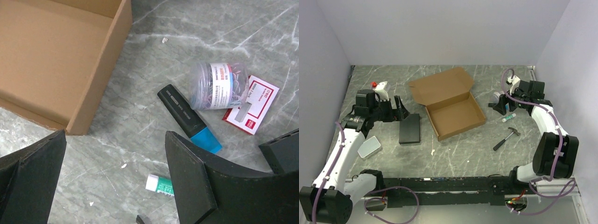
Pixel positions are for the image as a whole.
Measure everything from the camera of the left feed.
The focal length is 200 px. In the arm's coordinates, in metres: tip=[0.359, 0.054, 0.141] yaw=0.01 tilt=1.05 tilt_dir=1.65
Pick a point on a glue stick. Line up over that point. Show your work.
Glue stick: pixel (159, 184)
Spot straight below the gripper: (131, 141)
Error right in the image ~ 0.035 m
Error up in the image ~ -0.053 m
Image right, in the arm's axes = (cos(yaw), sin(yaw)) = (cos(0.01), sin(0.01)) = (1.000, 0.010)
Image up, in the arm's axes = (-sin(yaw), cos(yaw)) = (-0.010, 1.000)
Move = error right * image right + error up * image up = 0.035 * (1.000, 0.010) + (-0.053) * (-0.010, 1.000) = (0.036, -0.053) m
Target = tip + move = (0.359, 0.054) + (0.036, -0.053) = (0.395, 0.001) m
Length of the move = sqrt(0.036**2 + (-0.053)**2) = 0.064 m
Already lined up (within 0.02 m)? 0.064 >= 0.02, so no
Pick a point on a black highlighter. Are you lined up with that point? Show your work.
Black highlighter: pixel (188, 117)
Spot straight below the gripper: (131, 141)
Error right in the image ~ 0.075 m
Error up in the image ~ 0.030 m
Image right, in the arm's axes = (cos(yaw), sin(yaw)) = (cos(0.01), sin(0.01)) = (1.000, 0.010)
Image up, in the arm's axes = (-sin(yaw), cos(yaw)) = (-0.010, 1.000)
Move = error right * image right + error up * image up = 0.075 * (1.000, 0.010) + 0.030 * (-0.010, 1.000) = (0.075, 0.031) m
Target = tip + move = (0.359, 0.054) + (0.075, 0.031) = (0.434, 0.085) m
Length of the move = sqrt(0.075**2 + 0.031**2) = 0.081 m
Lined up (within 0.02 m)? 0.081 >= 0.02, so no
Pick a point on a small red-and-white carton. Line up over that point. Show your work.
Small red-and-white carton: pixel (251, 105)
Spot straight below the gripper: (131, 141)
Error right in the image ~ 0.153 m
Error up in the image ~ 0.043 m
Image right, in the arm's axes = (cos(yaw), sin(yaw)) = (cos(0.01), sin(0.01)) = (1.000, 0.010)
Image up, in the arm's axes = (-sin(yaw), cos(yaw)) = (-0.010, 1.000)
Move = error right * image right + error up * image up = 0.153 * (1.000, 0.010) + 0.043 * (-0.010, 1.000) = (0.153, 0.045) m
Target = tip + move = (0.359, 0.054) + (0.153, 0.045) = (0.512, 0.099) m
Length of the move = sqrt(0.153**2 + 0.045**2) = 0.159 m
Already lined up (within 0.02 m)? 0.159 >= 0.02, so no
